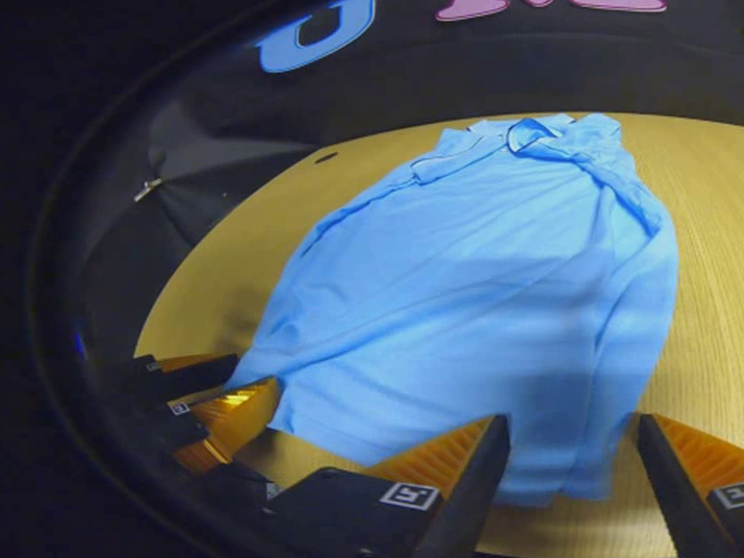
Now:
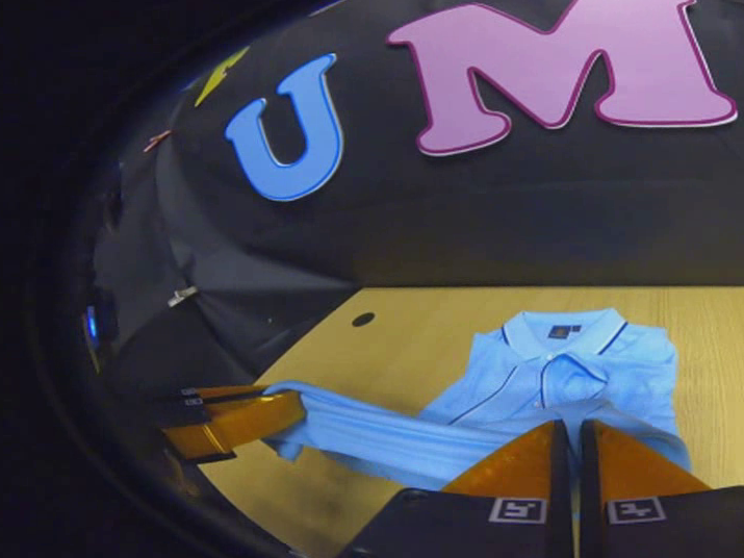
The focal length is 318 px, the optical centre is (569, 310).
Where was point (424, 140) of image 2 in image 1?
[441, 13]
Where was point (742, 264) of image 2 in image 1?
[671, 96]
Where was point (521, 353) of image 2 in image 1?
[491, 135]
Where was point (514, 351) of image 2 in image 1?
[484, 135]
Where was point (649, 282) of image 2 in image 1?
[594, 105]
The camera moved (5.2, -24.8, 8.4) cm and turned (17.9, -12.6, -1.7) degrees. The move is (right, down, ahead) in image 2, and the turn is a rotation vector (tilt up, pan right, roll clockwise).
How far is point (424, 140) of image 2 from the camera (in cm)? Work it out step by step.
In image 1: (441, 13)
Lens distortion: too large to triangulate
Depth ~ 32.4 cm
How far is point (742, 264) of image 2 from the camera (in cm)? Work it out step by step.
In image 1: (671, 96)
Lens distortion: too large to triangulate
Depth ~ 44.9 cm
